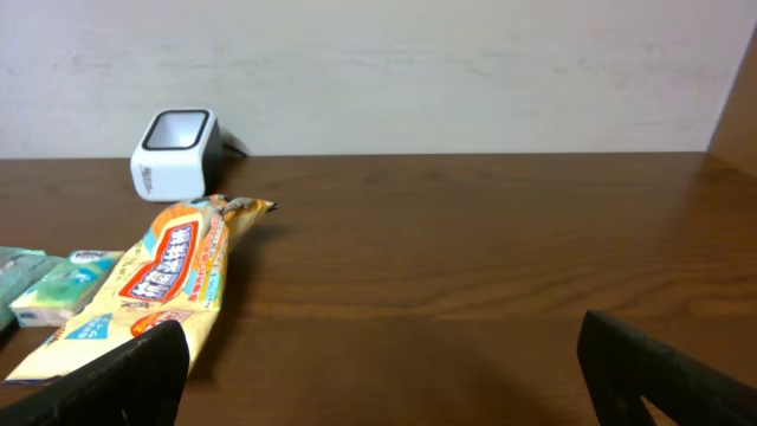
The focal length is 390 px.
<question>Looking at the image, does the snack bag near (163, 283) sit to the right of the end effector? Reply YES or NO.</question>
<answer>NO</answer>
<question>What's the approach-axis offset to the snack bag near (163, 283) from the fingertips?</question>
<answer>182 millimetres</answer>
